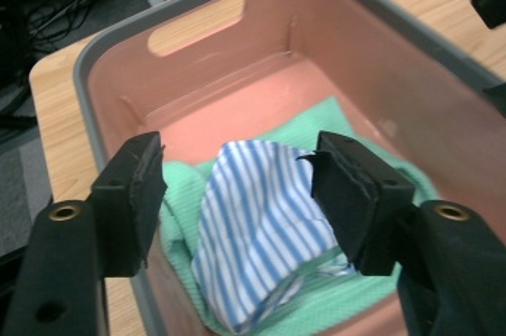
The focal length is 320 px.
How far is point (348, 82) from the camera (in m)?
0.252
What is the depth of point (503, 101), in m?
0.123
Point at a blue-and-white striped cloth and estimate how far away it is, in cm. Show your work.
Location: (265, 227)
Opposite edges: (229, 142), (279, 304)
Apparent size = sqrt((279 - 229)^2 + (304 - 142)^2) = 170 px
Actual size: about 10.0 cm
Distance = focal length * actual size / apparent size = 320 * 10.0 / 170 = 18.8 cm
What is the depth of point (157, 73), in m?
0.263
